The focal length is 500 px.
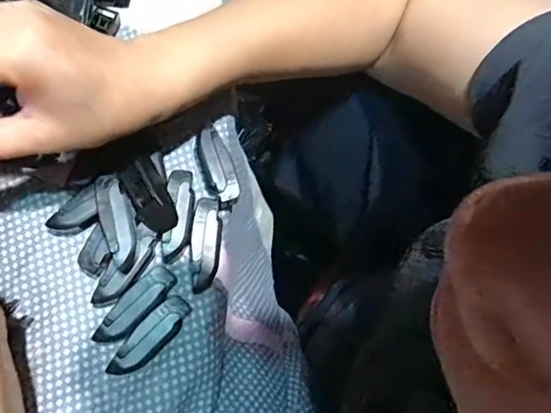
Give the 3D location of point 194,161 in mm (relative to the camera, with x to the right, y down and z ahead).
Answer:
(-54, -29, 316)

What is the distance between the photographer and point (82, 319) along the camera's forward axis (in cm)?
28.8

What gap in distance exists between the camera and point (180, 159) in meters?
0.317

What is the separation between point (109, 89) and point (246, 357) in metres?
0.227

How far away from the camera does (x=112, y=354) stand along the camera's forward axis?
0.285 m

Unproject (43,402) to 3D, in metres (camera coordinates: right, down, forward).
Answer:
(-0.131, 0.111, 0.275)

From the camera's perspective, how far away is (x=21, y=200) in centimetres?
29.9

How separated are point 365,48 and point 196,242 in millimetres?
159

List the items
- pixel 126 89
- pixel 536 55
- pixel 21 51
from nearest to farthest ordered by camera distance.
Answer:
pixel 21 51 → pixel 126 89 → pixel 536 55

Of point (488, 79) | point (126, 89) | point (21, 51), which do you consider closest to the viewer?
point (21, 51)

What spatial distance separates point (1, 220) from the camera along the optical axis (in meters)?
0.295

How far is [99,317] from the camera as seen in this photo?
289mm

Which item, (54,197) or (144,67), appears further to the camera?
(54,197)

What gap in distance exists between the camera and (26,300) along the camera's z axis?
0.938 feet

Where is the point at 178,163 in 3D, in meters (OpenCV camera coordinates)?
(-0.064, -0.028, 0.316)

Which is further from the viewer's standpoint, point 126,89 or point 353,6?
point 353,6

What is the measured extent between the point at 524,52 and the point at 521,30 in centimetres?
1.6

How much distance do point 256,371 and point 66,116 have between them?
239 mm

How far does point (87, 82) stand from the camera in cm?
21.4

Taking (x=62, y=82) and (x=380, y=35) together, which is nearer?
(x=62, y=82)

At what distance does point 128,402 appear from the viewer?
0.276 m

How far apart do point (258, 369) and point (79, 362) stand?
0.138 m

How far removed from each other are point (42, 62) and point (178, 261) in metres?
0.144
